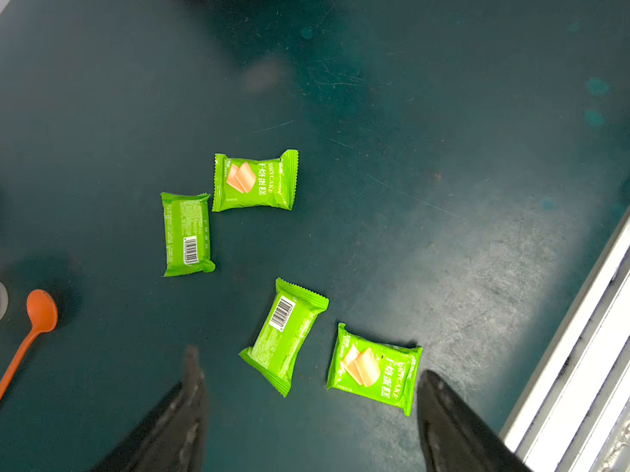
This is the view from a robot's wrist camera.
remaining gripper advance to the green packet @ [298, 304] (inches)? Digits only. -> 5.3
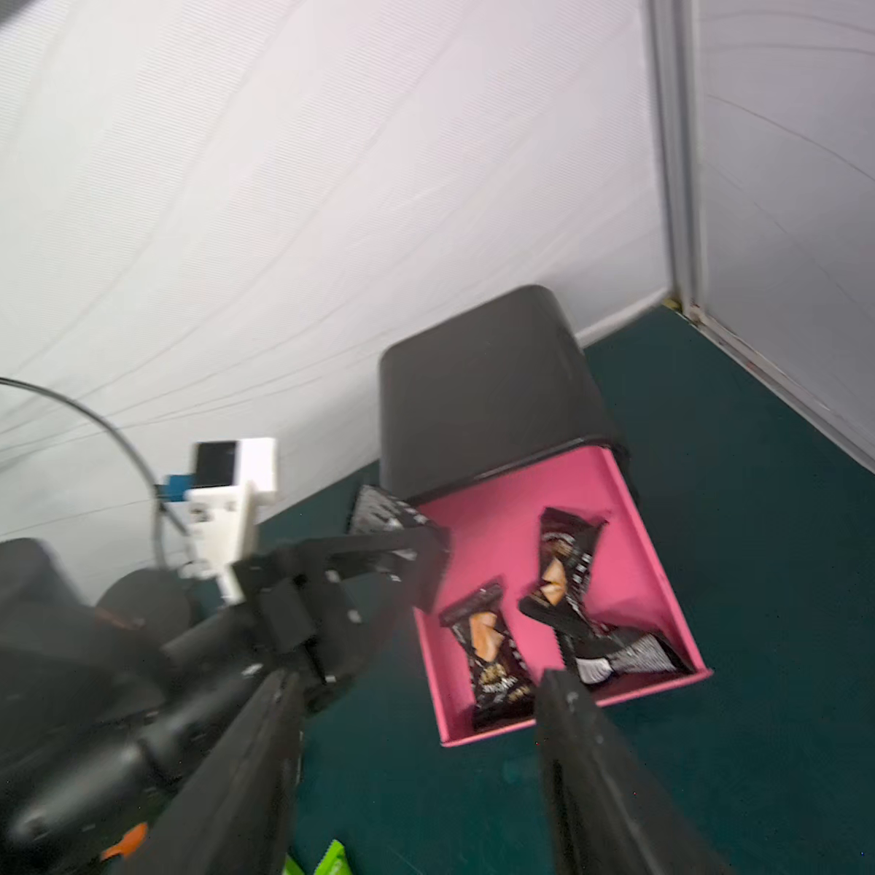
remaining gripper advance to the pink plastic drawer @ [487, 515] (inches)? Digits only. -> 10.8
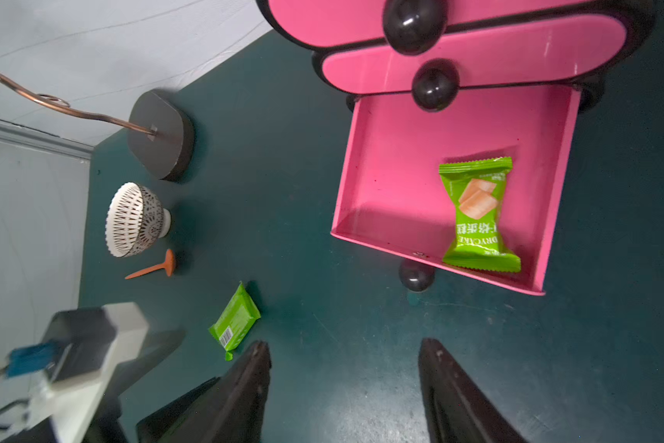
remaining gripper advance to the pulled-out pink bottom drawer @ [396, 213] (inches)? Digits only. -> 6.9
